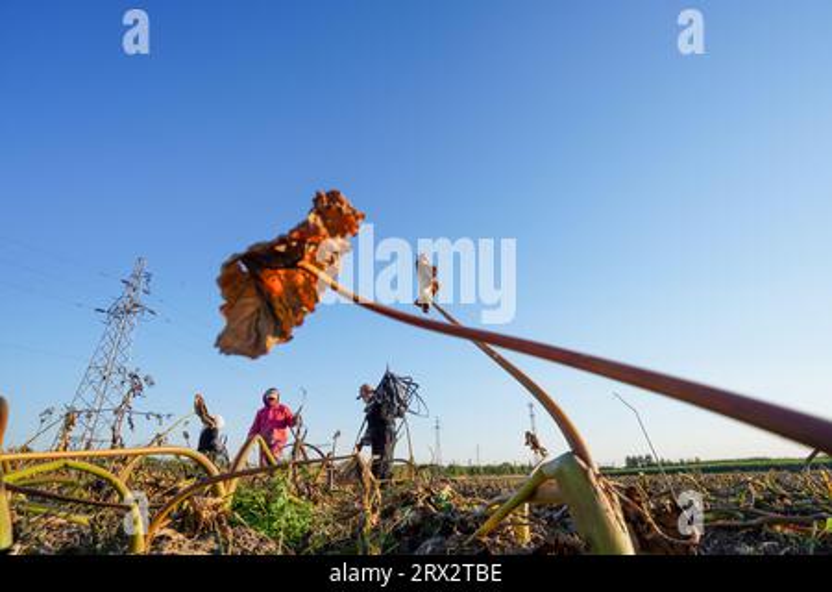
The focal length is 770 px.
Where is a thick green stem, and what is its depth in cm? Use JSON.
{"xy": [590, 505], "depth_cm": 96.3}
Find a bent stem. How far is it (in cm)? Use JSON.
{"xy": [537, 393], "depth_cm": 110.3}
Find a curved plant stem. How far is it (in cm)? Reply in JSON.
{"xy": [215, 481], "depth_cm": 123.1}
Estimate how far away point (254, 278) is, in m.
1.122
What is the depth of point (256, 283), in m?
1.121
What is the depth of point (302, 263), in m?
1.091
